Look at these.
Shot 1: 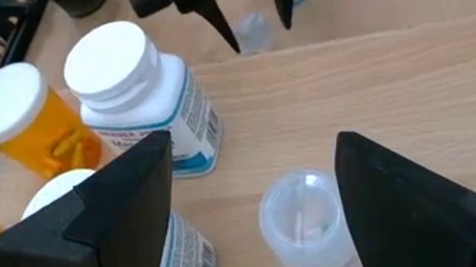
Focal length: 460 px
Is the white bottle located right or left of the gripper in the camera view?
Left
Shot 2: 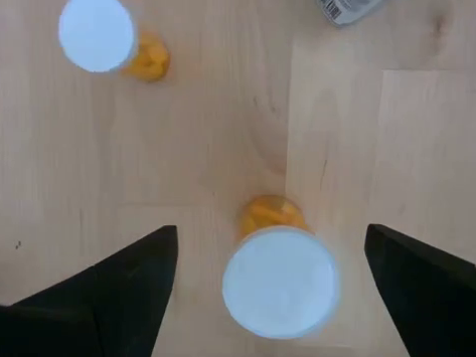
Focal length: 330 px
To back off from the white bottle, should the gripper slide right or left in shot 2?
Left
